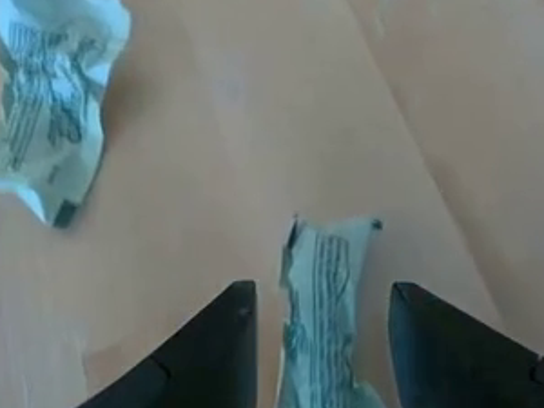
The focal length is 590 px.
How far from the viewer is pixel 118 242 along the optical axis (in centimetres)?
13.4

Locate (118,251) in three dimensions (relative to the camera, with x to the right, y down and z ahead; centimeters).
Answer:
(-3.5, 1.1, 13.4)

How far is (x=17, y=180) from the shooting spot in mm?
133

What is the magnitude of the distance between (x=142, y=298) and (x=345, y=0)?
9.1 centimetres

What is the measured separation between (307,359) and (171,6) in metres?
0.097

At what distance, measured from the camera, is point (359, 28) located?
0.150m

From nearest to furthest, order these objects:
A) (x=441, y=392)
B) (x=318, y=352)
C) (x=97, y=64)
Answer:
1. (x=441, y=392)
2. (x=318, y=352)
3. (x=97, y=64)

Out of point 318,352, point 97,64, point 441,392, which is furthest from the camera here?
point 97,64

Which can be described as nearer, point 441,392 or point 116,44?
point 441,392

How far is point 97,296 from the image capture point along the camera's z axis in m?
0.130

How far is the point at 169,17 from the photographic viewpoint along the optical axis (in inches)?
6.03

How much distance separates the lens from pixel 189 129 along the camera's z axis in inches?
5.61

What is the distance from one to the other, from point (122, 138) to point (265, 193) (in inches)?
1.49

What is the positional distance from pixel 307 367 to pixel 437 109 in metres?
0.069

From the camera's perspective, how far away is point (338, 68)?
146mm

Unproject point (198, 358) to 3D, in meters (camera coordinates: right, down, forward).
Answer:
(-0.009, 0.019, 0.074)

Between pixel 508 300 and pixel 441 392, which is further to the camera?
pixel 508 300

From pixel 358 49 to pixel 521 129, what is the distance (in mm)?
44

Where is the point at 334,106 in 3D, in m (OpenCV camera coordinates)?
(0.015, -0.024, 0.143)

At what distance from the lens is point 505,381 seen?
0.068m

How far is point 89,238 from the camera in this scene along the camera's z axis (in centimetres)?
13.5

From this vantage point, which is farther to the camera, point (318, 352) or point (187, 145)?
point (187, 145)

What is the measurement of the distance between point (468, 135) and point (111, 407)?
107 mm
